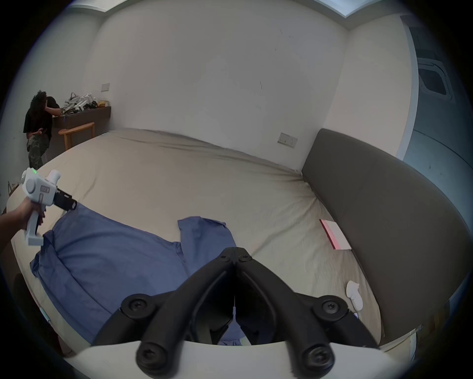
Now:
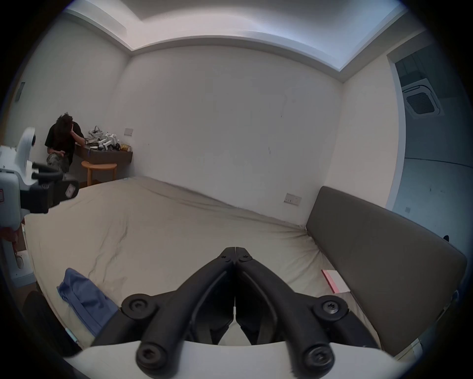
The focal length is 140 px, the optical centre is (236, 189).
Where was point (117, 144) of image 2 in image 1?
[94, 102]
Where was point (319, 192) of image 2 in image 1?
[318, 135]
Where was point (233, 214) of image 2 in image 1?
[220, 154]
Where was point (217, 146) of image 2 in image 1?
[200, 83]
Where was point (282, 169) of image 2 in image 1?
[276, 106]
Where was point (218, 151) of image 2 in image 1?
[202, 88]
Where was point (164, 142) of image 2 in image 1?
[142, 88]
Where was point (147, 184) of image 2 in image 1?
[126, 135]
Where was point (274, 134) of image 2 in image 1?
[266, 68]
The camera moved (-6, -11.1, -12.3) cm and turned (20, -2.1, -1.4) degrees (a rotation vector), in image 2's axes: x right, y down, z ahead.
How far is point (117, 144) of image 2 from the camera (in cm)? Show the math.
In image 1: (94, 102)
Lens distortion: too large to triangulate
Estimated depth ≈ 119.7 cm
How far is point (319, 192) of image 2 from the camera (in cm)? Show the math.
In image 1: (318, 135)
Lens distortion: too large to triangulate
Estimated depth ≈ 127.1 cm
